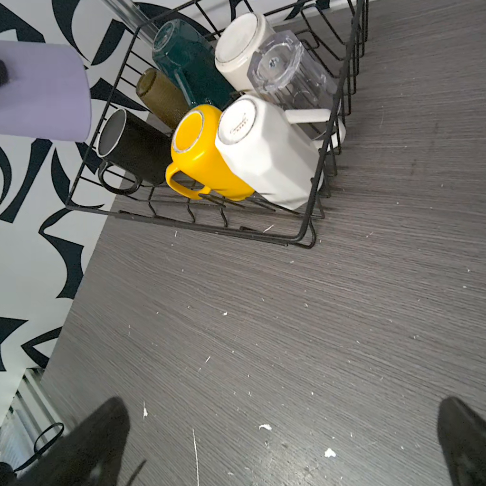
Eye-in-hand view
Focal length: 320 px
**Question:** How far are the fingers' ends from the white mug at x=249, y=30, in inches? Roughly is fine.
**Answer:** The fingertips are 16 inches from the white mug at x=249, y=30.

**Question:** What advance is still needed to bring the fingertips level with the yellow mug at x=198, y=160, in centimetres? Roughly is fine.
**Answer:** The yellow mug at x=198, y=160 is 28 centimetres ahead.

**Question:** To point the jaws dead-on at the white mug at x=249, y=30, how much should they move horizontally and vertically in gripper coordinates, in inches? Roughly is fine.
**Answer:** In the gripper's own frame, pointing the fingers straight at the white mug at x=249, y=30 calls for a shift of 2 inches to the left and 5 inches up.

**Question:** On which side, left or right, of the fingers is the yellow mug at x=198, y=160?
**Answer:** left

